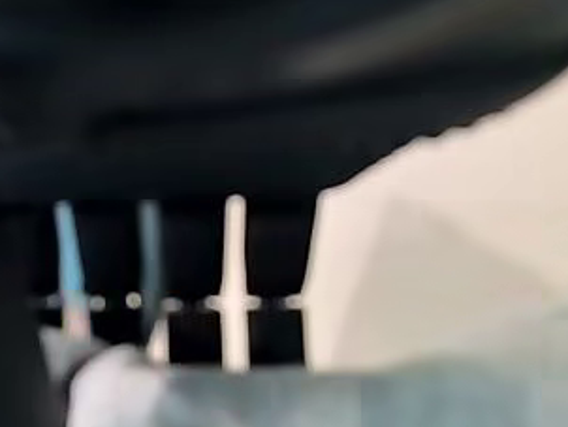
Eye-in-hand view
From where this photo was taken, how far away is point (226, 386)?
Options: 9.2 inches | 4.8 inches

4.8 inches

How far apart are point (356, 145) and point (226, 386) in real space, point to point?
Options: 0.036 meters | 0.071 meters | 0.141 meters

0.071 meters

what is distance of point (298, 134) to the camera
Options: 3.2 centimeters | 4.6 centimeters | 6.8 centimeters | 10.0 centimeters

6.8 centimeters

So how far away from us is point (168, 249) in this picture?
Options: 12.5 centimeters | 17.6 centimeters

12.5 centimeters

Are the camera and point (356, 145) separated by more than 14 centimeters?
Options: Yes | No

No

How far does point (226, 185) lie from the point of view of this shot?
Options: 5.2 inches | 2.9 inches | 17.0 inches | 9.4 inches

2.9 inches

